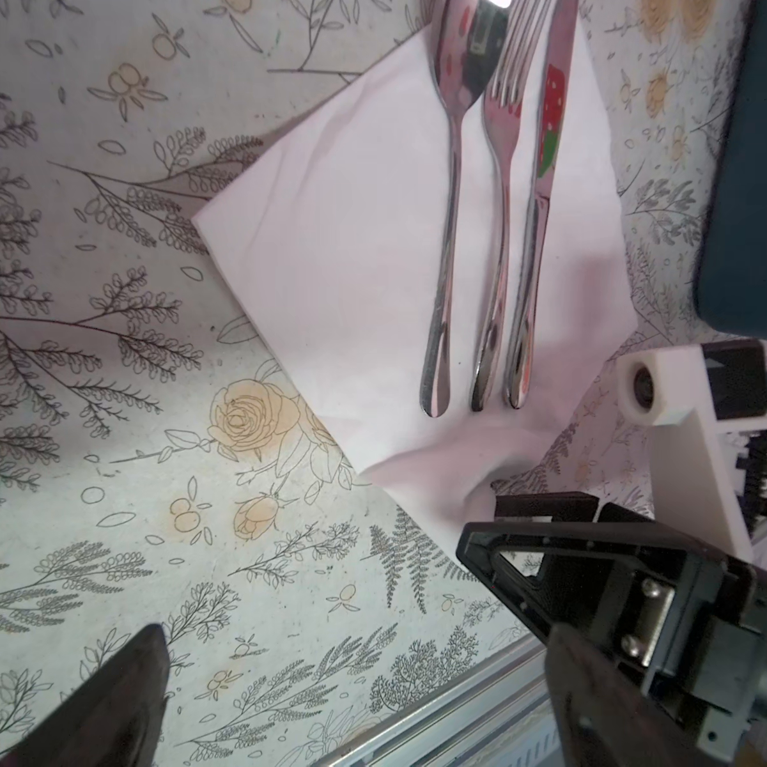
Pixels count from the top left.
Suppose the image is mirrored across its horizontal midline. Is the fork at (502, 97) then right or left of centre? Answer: right
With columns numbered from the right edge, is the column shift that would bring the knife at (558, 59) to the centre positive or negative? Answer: positive
